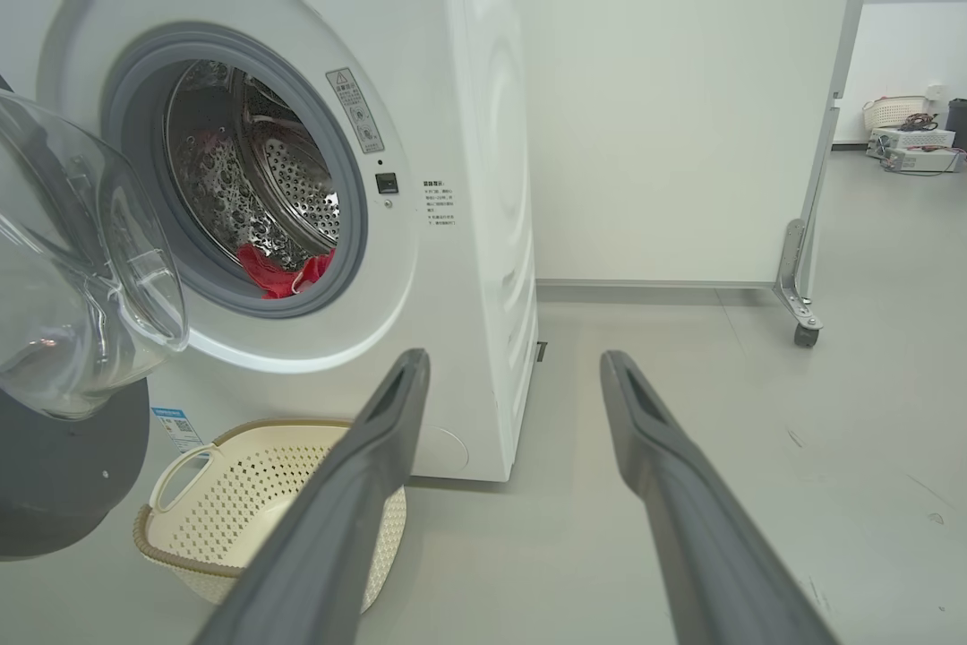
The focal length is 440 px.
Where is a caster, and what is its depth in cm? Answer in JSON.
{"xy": [807, 336], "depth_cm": 92.6}
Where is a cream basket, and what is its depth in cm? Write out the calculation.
Pixel: (221, 547)
Endpoints: (169, 568), (276, 421)
Span in the image = sqrt((276 - 169)^2 + (568 - 421)^2) = 182 px
True span: about 23.1 cm
Depth = focal length * true span / span in the image = 440 * 23.1 / 182 = 55.8 cm
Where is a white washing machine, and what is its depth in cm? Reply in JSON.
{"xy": [471, 225], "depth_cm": 45.4}
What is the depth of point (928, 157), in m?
2.013
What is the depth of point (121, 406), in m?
0.410
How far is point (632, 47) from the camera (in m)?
0.821
